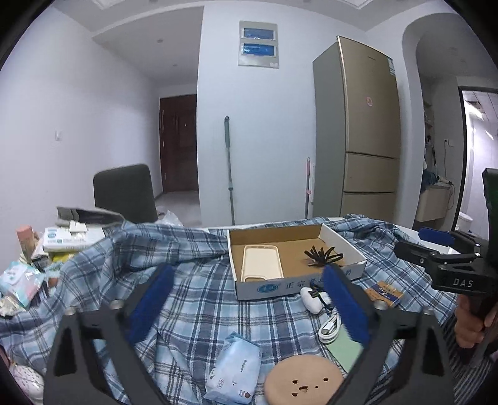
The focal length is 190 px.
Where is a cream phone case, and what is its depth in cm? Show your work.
Position in the image: (261, 261)
Edges: (242, 263), (280, 261)
Span in the image = √((280 - 242)² + (263 - 261)²) = 38 px
True span ≈ 7.5 cm
Distance = focal length × true span / span in the image = 190 × 7.5 / 38 = 37.5 cm
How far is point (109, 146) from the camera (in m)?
1.816
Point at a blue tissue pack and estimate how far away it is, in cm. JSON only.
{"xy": [235, 370], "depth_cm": 13.0}
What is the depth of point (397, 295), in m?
0.215
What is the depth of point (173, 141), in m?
3.701
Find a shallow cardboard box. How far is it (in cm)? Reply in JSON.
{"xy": [342, 241], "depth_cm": 37.6}
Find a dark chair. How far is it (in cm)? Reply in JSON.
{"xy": [124, 193], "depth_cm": 87.9}
